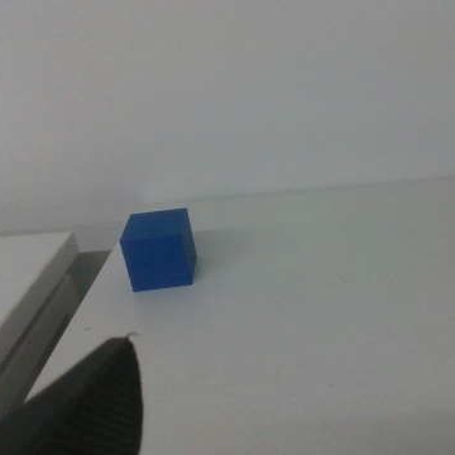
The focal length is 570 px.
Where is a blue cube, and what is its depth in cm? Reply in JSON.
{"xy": [157, 242], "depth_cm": 46.4}
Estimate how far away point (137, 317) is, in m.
0.456
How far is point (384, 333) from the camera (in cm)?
40.8
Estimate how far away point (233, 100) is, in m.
0.594
